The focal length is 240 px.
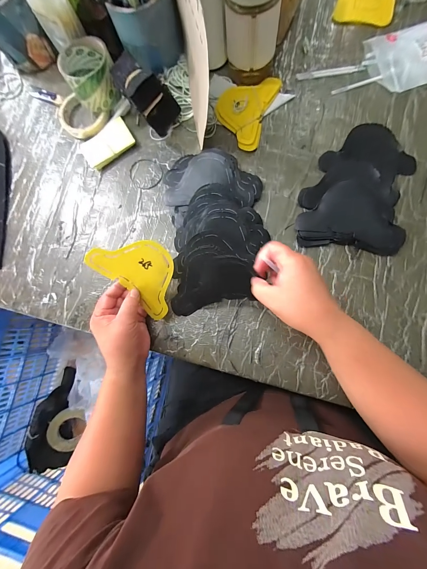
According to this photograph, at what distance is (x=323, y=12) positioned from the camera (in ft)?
1.433

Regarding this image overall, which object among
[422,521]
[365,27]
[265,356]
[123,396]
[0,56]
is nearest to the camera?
[422,521]

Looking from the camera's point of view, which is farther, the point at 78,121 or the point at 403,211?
the point at 78,121

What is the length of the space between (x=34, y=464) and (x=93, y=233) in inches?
31.58

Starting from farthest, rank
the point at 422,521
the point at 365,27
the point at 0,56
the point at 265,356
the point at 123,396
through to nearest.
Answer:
the point at 0,56
the point at 365,27
the point at 265,356
the point at 123,396
the point at 422,521

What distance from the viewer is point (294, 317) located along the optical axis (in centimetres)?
26.2

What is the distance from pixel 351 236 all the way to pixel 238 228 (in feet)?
0.562

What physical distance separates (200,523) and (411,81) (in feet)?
2.081

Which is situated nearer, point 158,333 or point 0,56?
point 158,333

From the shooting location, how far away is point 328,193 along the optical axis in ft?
1.231

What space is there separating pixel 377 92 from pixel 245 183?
273 mm

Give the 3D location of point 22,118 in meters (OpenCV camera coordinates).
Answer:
(-0.384, -0.336, 0.484)

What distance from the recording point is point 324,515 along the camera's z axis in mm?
191

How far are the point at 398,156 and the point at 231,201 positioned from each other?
268 millimetres

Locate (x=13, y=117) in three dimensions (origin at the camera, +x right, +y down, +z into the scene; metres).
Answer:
(-0.403, -0.338, 0.485)

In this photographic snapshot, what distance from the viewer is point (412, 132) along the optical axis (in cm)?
38.7

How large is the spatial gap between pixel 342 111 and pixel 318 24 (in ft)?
0.594

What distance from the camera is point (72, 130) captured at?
445 millimetres

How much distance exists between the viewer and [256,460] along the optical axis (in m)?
0.226

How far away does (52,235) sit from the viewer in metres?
0.434

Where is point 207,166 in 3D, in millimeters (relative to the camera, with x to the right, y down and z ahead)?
(-9, -190, 385)

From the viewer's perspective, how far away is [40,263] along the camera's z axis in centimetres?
42.6

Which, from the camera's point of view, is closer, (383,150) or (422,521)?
(422,521)
